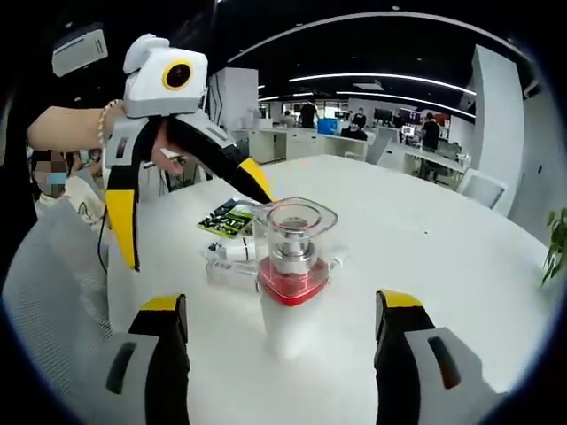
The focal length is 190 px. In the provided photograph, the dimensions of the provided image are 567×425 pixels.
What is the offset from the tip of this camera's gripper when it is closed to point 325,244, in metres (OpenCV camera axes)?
(0.072, 0.004, 0.213)

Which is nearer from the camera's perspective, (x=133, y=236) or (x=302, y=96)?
(x=133, y=236)

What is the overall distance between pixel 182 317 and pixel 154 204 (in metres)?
0.57

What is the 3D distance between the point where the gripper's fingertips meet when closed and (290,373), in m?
0.11

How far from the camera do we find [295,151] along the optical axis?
291.6 centimetres

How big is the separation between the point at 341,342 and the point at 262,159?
13.068 feet

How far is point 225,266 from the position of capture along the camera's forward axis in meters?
0.25

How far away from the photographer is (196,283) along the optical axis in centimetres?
25.4

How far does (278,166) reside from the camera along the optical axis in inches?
33.36

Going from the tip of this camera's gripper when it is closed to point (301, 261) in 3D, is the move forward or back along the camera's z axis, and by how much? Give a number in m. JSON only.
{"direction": "back", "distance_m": 0.028}

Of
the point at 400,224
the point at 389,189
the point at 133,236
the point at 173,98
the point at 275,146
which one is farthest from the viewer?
the point at 275,146

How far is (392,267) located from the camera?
0.27 metres

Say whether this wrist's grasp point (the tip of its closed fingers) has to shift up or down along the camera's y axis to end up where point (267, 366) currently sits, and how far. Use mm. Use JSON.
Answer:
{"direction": "down", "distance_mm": 108}

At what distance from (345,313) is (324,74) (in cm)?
575.0

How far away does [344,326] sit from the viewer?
19.1 centimetres

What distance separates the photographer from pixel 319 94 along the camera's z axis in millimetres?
4843

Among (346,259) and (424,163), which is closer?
(346,259)

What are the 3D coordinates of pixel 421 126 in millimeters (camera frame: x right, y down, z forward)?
(3540, -2200, 3364)

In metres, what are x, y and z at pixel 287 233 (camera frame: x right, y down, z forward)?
(0.003, 0.010, 0.094)

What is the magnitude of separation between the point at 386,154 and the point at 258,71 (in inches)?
171.48

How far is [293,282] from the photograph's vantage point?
0.336 feet

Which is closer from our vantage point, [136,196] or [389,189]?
[136,196]

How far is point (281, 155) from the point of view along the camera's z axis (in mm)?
4015

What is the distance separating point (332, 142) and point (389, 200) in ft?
7.51

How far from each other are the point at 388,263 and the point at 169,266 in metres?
0.39

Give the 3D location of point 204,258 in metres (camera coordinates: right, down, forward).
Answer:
(-0.136, 0.080, 0.307)

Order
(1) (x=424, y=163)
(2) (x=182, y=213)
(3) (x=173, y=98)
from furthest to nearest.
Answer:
(1) (x=424, y=163) → (2) (x=182, y=213) → (3) (x=173, y=98)
